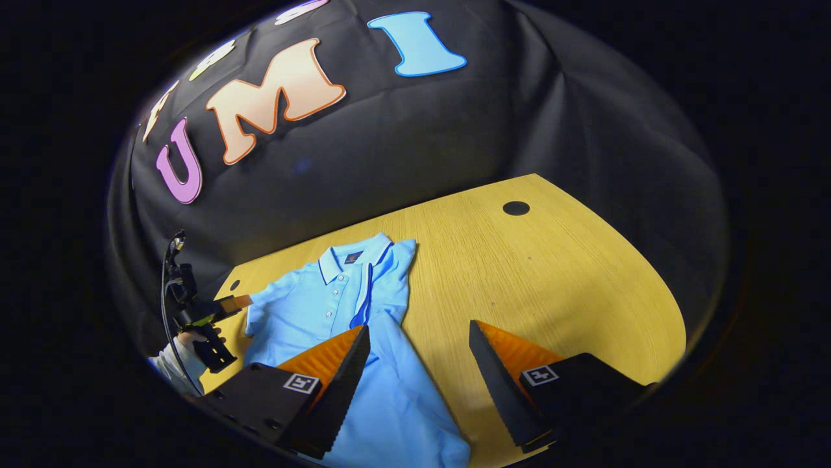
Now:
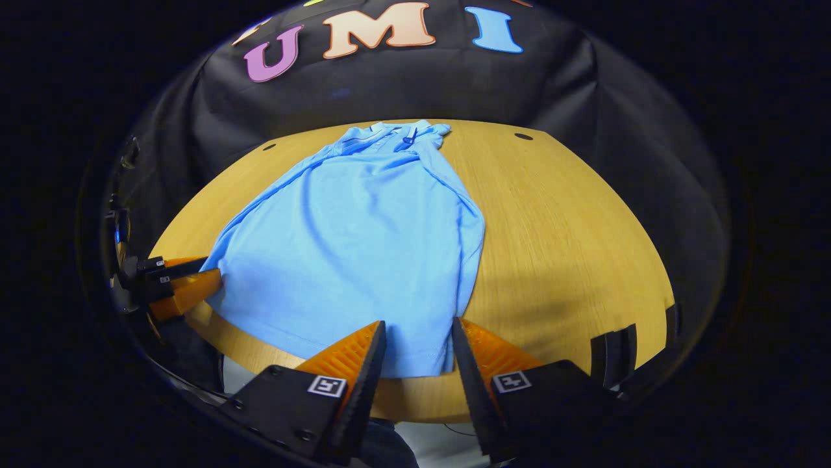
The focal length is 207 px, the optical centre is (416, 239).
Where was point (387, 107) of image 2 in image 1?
[331, 211]
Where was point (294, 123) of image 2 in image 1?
[246, 249]
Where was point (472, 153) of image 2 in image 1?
[459, 307]
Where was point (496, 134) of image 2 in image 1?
[483, 223]
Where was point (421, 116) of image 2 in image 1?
[380, 212]
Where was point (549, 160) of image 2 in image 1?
[572, 263]
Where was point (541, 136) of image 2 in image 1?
[540, 189]
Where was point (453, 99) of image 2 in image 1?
[407, 175]
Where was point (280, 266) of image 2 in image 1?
out of view
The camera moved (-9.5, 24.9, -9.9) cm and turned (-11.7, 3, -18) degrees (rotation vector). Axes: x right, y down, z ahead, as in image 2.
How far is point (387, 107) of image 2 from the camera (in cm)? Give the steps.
In image 1: (331, 211)
Lens distortion: too large to triangulate
Estimated depth: about 55.0 cm
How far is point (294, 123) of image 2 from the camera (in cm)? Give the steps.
In image 1: (246, 249)
Lens distortion: too large to triangulate
Estimated depth: about 55.2 cm
